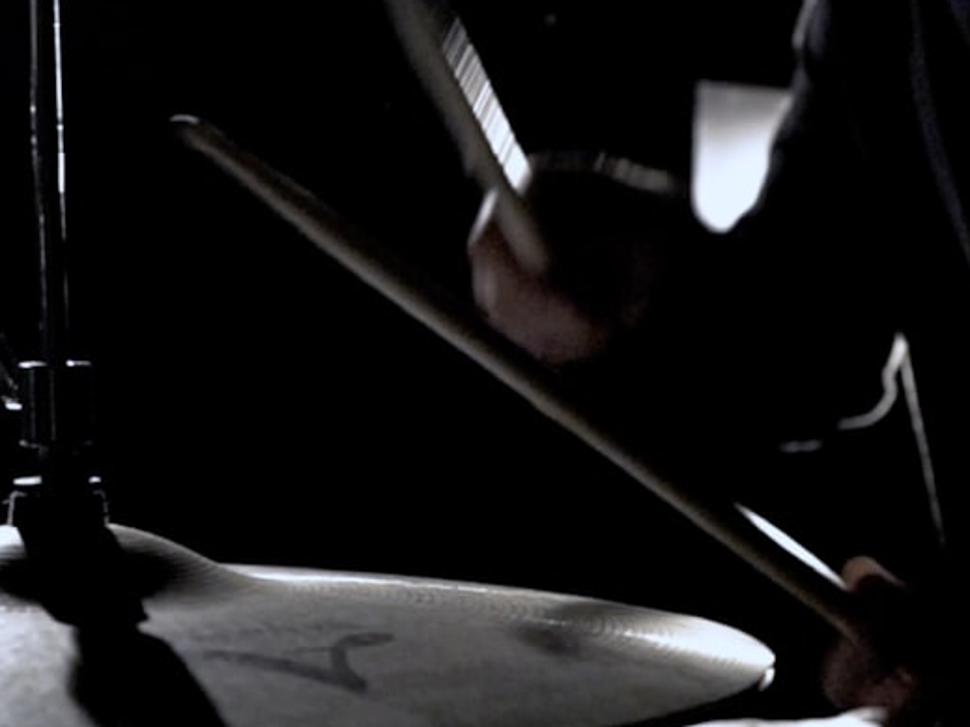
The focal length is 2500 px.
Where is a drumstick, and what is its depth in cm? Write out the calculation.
Location: (531, 380)
Edge pixels: (178, 116), (862, 627)
Size in pixels = √((862 − 178)² + (627 − 116)²) = 854 px
True size ≈ 27.0 cm
Depth = focal length × true size / size in pixels = 2500 × 27.0 / 854 = 79.0 cm
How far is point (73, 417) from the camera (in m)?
0.692
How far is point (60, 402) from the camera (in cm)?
69.1
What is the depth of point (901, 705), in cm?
85.8
